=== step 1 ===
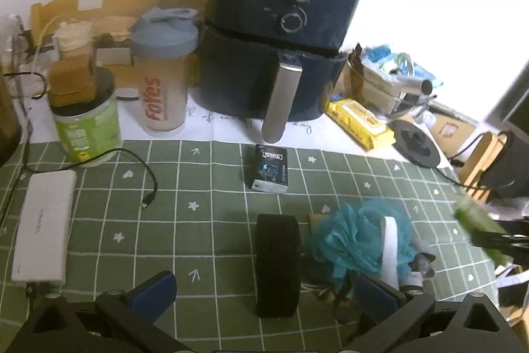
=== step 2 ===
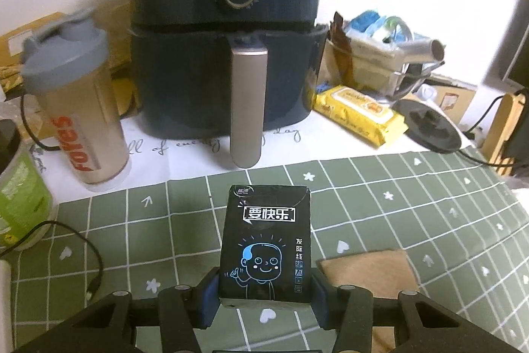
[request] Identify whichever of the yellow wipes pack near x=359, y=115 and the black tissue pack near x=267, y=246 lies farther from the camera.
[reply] yellow wipes pack
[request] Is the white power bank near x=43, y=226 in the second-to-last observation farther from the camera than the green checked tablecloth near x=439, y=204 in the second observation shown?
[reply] nope
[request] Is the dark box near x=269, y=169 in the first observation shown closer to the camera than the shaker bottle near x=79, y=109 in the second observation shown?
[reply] nope
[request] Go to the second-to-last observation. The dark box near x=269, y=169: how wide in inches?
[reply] 1.9
